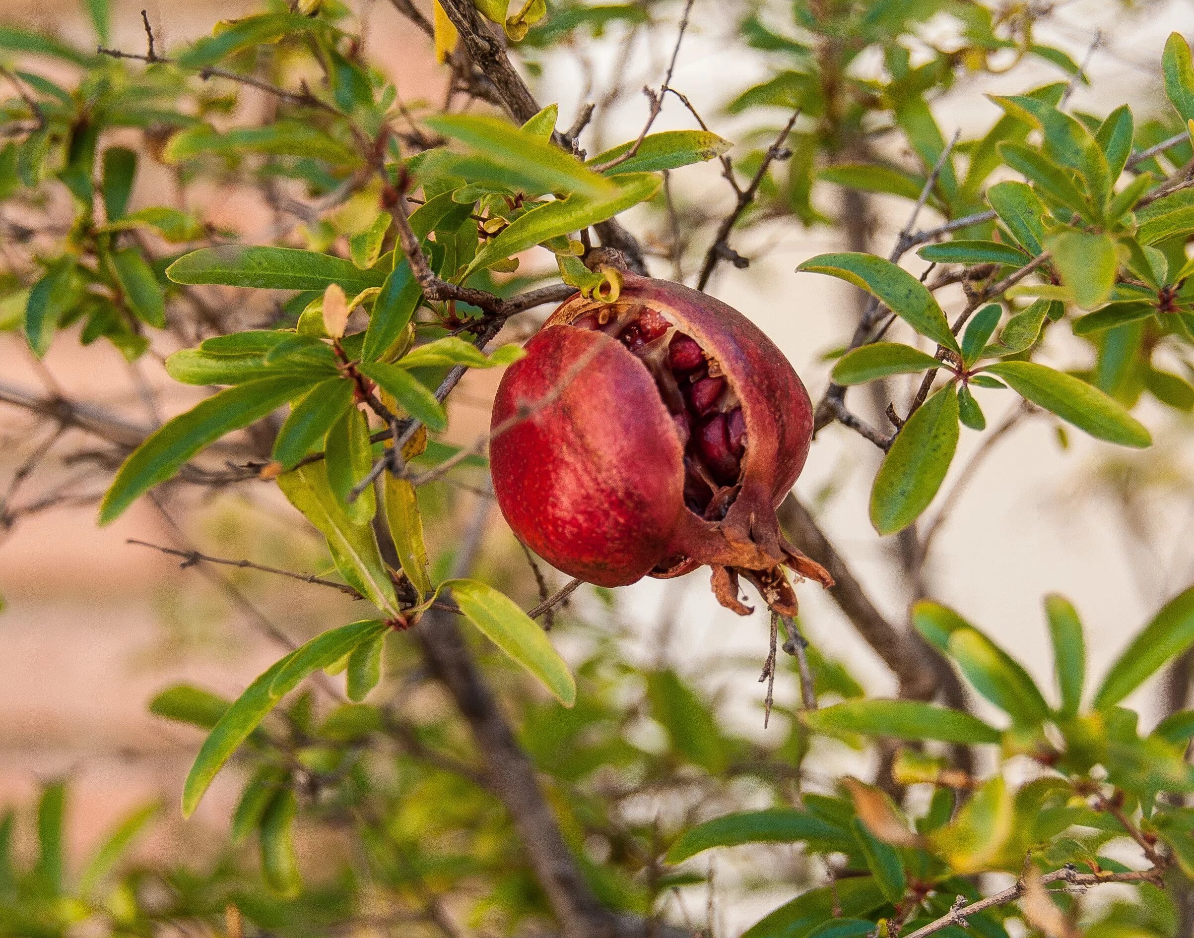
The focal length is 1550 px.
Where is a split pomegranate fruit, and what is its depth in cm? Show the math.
Pixel: (654, 443)
Edge pixels: (528, 347), (831, 581)
Size in the image = sqrt((831 - 528)**2 + (581 - 347)**2) = 383 px
Real size ~ 8.7 cm
Distance = focal length * real size / size in the image = 1550 * 8.7 / 383 = 35.2 cm
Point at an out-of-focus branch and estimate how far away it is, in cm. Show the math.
Pixel: (857, 603)
Edge pixels: (783, 500), (929, 696)
Size in the image = sqrt((929 - 783)**2 + (696 - 500)**2) = 244 px
Real size ~ 7.7 cm
Distance = focal length * real size / size in the image = 1550 * 7.7 / 244 = 48.9 cm
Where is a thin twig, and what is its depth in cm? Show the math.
Pixel: (244, 563)
Edge pixels: (124, 542), (361, 597)
Size in the image = sqrt((361 - 124)**2 + (597 - 542)**2) = 243 px
Real size ~ 6.7 cm
Distance = focal length * real size / size in the image = 1550 * 6.7 / 243 = 42.7 cm
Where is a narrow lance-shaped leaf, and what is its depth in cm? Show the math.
Pixel: (271, 269)
Edge pixels: (171, 264), (383, 276)
Size in the image = sqrt((383 - 171)**2 + (276 - 264)**2) = 212 px
Real size ~ 5.0 cm
Distance = focal length * real size / size in the image = 1550 * 5.0 / 212 = 36.6 cm
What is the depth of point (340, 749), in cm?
59.2
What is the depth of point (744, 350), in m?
0.35
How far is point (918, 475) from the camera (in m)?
0.37
